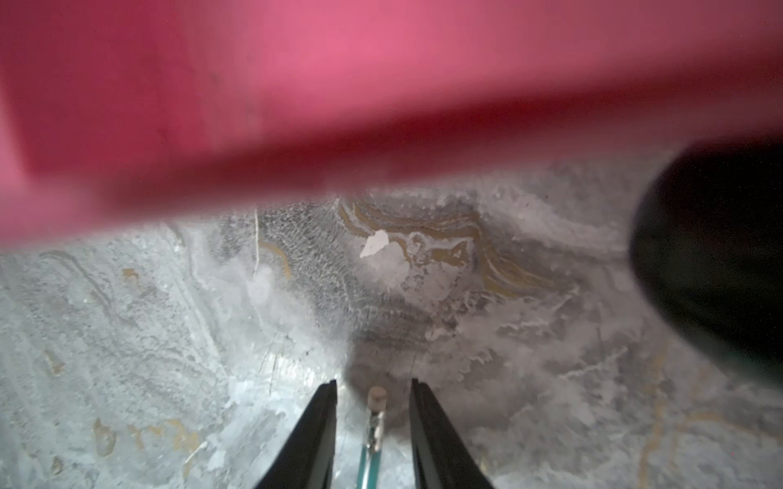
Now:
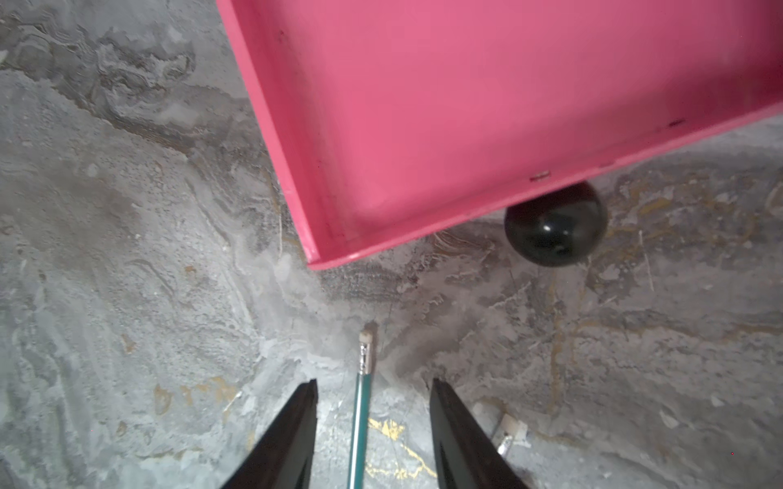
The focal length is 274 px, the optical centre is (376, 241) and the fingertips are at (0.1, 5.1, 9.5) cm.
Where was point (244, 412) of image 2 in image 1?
[210, 467]
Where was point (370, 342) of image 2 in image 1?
[384, 409]
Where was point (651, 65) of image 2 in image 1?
out of view
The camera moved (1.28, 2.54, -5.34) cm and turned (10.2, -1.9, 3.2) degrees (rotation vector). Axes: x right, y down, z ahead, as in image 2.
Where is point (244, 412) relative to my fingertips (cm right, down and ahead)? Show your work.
In image 1: (210, 467)
Lens distortion: small
Corrected for the turn = (210, 467) rotated by (-10.2, 1.9, -3.2) degrees = (208, 569)
Disparity in y = 569 - 412 = 157 px
Pixels from centre = 569 - 241 = 328 px
Depth = (focal length · move down - pixels from centre · move ahead) / disparity = (274 · 2.54 - 328 · (-5.34)) / 157 = (695.96 - (-1751.52)) / 157 = 2447.48 / 157 = 15.6 cm
Right of the camera ≈ -7.5 cm
Down from the camera ≈ 9.1 cm
From the fingertips = (right, down, depth) - fingertips = (-7.5, 9.1, 15.6) - (0.1, 5.1, 9.5) = (-7.6, 4.0, 6.1) cm
Between the fingers? no
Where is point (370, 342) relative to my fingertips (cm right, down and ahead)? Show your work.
In image 1: (384, 409)
Lens distortion: small
Corrected for the turn = (384, 409) rotated by (-10.2, 1.9, -3.2) degrees = (407, 485)
Disparity in y = 485 - 342 = 143 px
Pixels from centre = 485 - 241 = 244 px
Depth = (focal length · move down - pixels from centre · move ahead) / disparity = (274 · 2.54 - 244 · (-5.34)) / 143 = (695.96 - (-1302.96)) / 143 = 1998.92 / 143 = 14.0 cm
Right of the camera ≈ -0.3 cm
Down from the camera ≈ 4.9 cm
From the fingertips = (right, down, depth) - fingertips = (-0.3, 4.9, 14.0) - (0.1, 5.1, 9.5) = (-0.4, -0.2, 4.5) cm
Between the fingers? no
